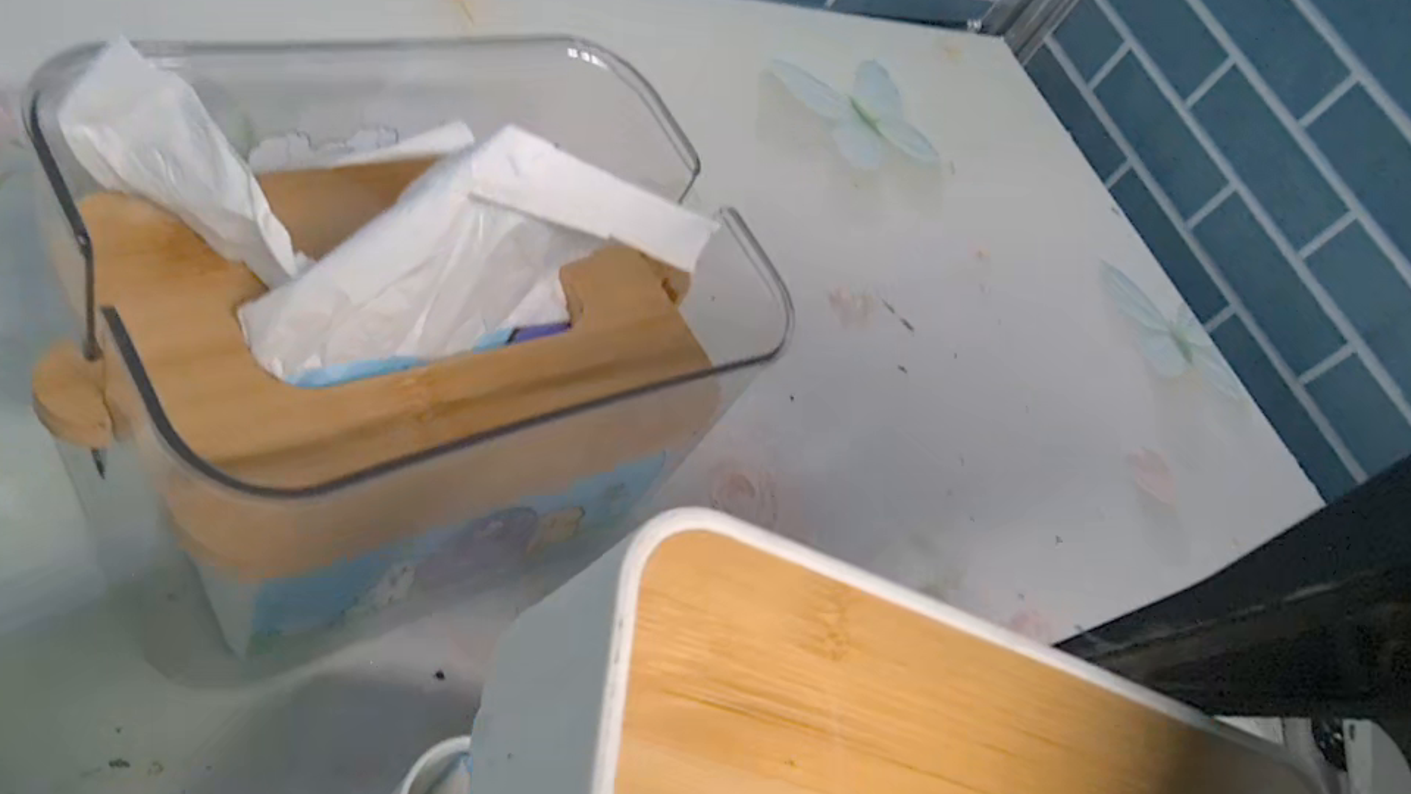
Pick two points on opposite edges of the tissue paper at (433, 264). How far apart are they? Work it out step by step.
True size ≈ 9.9 cm
Opposite edges: (248, 338), (633, 185)
Apparent size = √((633 - 248)² + (338 - 185)²) = 414 px
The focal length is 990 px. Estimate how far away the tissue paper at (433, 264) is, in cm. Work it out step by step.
Distance from the camera = focal length × true size / apparent size = 990 × 9.9 / 414 = 23.7 cm
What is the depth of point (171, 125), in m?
0.23
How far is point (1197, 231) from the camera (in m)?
0.69
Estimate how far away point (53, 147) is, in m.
0.23
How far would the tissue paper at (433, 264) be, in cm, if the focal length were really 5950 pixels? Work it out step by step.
Distance from the camera = focal length × true size / apparent size = 5950 × 9.9 / 414 = 142.3 cm
